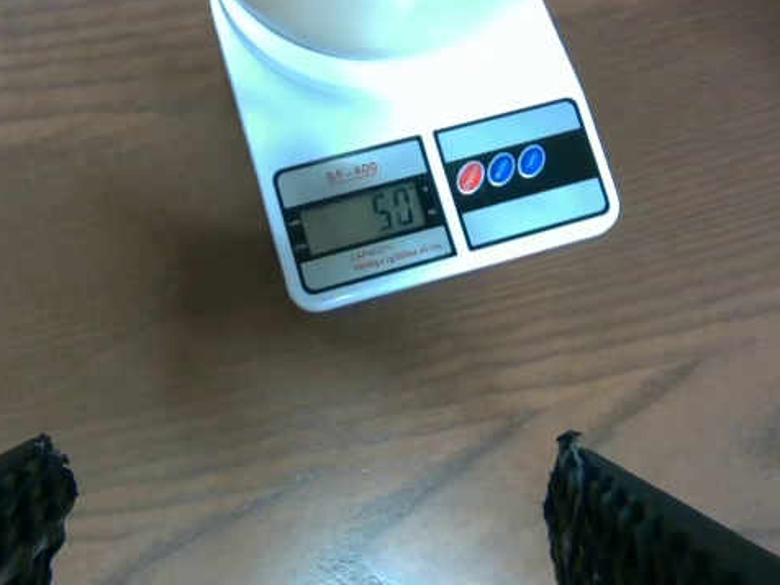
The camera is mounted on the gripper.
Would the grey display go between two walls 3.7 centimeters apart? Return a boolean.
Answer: True
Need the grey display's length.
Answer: About 5.1 centimeters.
